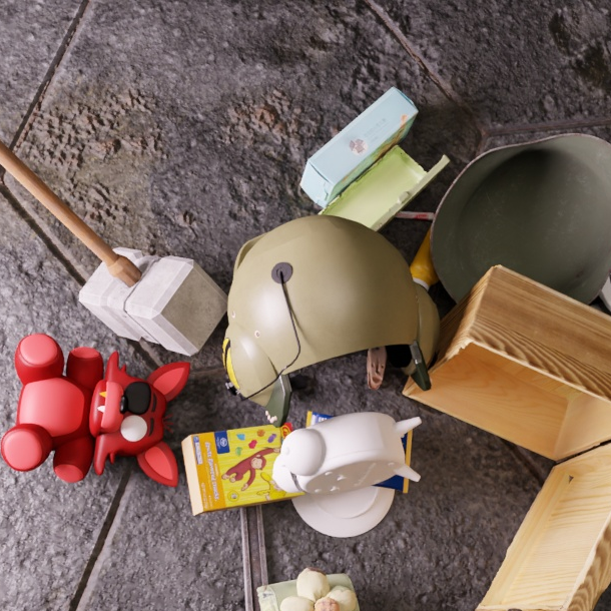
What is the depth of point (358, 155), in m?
1.21
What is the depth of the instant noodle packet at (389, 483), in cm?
114.1
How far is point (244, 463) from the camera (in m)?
1.07
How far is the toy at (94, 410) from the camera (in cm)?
105.8
